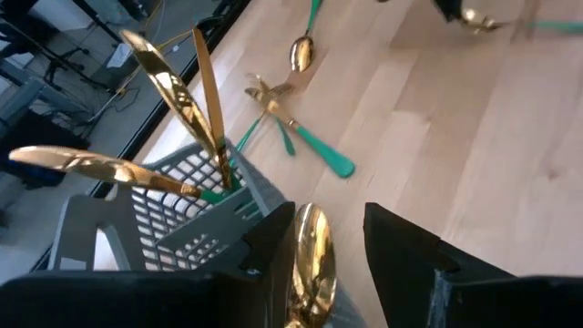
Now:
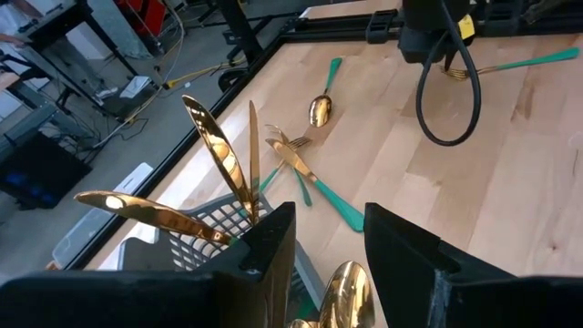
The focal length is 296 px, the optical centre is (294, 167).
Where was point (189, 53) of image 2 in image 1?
[173, 13]
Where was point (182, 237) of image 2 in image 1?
[149, 193]
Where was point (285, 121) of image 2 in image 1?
[266, 69]
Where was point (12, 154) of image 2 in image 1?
[6, 134]
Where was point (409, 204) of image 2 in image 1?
[397, 144]
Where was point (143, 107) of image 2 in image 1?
[132, 76]
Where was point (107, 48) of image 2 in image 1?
[87, 16]
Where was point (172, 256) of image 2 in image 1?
[135, 213]
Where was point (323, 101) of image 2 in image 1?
[305, 43]
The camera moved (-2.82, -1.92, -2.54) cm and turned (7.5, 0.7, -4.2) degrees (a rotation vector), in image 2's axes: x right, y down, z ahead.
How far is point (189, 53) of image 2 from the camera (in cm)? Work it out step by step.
In image 1: (173, 13)
Lens distortion: small
Without the rotation = (173, 13) rotated by (-7.5, -0.7, 4.2) degrees = (186, 51)
Parallax in x = 186 - 189 = -3 px, too small to triangulate
Depth ≈ 357.9 cm
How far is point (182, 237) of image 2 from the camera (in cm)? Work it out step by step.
In image 1: (149, 193)
Lens distortion: small
Without the rotation = (149, 193) rotated by (-7.5, -0.7, 4.2) degrees = (139, 222)
Parallax in x = 139 - 182 = -43 px
Pixels from centre = 139 - 294 = -155 px
Depth = (focal length · move right - pixels from centre · move ahead) / parallax = (296 · (-2.82) - (-155) · (-2.54)) / (-43) = (-834.72 - 393.7) / (-43) = -1228.42 / (-43) = 28.6 cm
